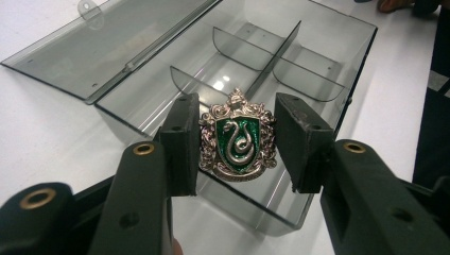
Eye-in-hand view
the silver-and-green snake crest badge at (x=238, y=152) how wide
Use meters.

Approximately 0.030 m

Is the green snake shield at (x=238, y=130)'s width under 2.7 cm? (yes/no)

Yes

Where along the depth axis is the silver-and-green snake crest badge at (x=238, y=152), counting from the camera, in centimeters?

Approximately 9.4 cm

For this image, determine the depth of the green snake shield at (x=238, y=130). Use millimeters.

Approximately 93 mm

